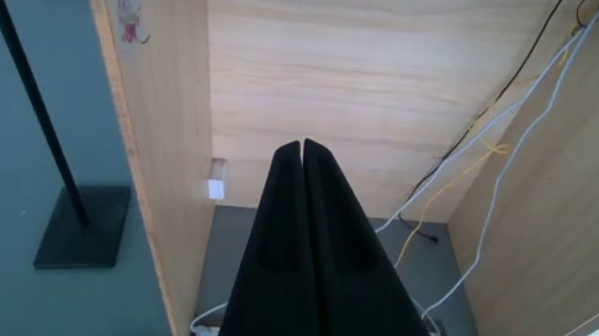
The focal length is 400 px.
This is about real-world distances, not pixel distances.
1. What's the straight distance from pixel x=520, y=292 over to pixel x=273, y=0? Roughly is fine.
About 0.84 m
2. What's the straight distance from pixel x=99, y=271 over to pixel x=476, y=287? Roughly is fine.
About 1.00 m
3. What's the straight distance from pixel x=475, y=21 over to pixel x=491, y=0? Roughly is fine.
About 0.05 m
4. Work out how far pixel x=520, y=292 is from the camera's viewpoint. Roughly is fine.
About 0.97 m
